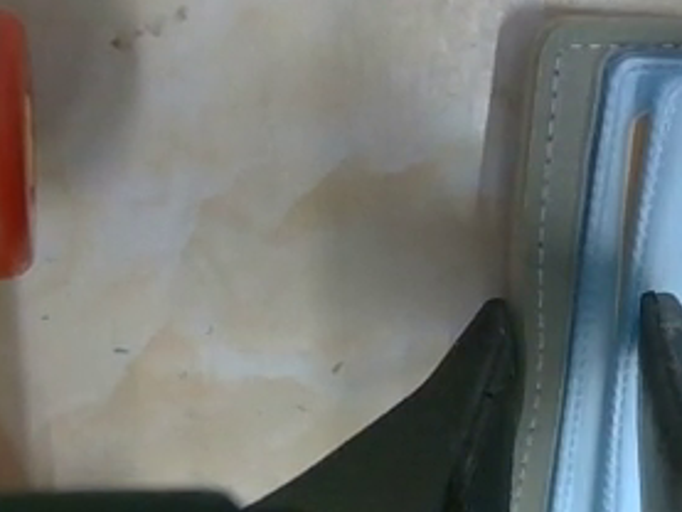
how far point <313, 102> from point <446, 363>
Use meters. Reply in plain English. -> Best guess: 0.038 m.
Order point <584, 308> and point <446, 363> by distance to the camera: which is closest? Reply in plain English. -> Closer: point <446, 363>
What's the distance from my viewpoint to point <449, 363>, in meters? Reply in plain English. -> It's roughly 0.118 m from the lens.
